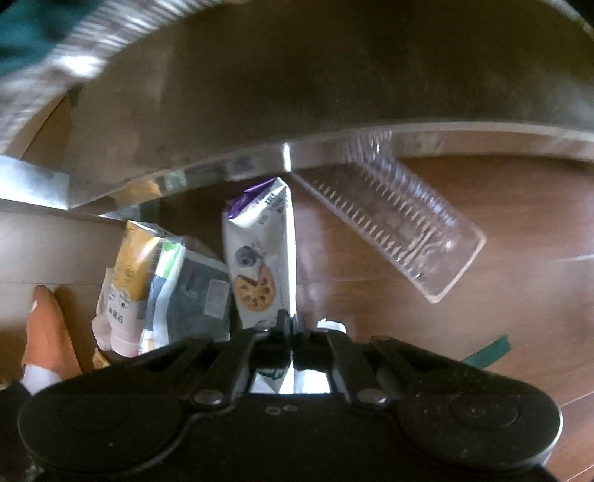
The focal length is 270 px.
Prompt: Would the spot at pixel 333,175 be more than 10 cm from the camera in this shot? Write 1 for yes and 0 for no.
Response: 1

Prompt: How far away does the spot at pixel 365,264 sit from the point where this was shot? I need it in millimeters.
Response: 216 mm

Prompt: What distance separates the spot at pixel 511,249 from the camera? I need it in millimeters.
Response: 178 mm

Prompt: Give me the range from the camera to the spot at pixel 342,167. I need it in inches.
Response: 8.8 in

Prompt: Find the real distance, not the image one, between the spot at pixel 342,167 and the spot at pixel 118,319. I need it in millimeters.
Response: 249 mm

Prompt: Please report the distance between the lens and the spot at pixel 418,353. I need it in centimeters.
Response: 7.5 cm

